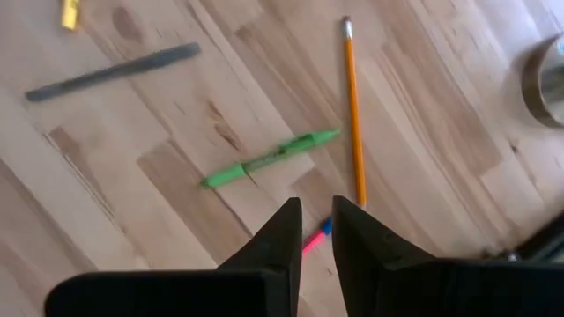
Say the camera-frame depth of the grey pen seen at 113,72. ~25.1 cm
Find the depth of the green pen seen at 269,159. ~26.9 cm
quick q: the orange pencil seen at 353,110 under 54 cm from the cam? yes
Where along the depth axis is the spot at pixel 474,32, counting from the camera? ~28.5 cm
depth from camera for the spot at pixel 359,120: ~27.8 cm
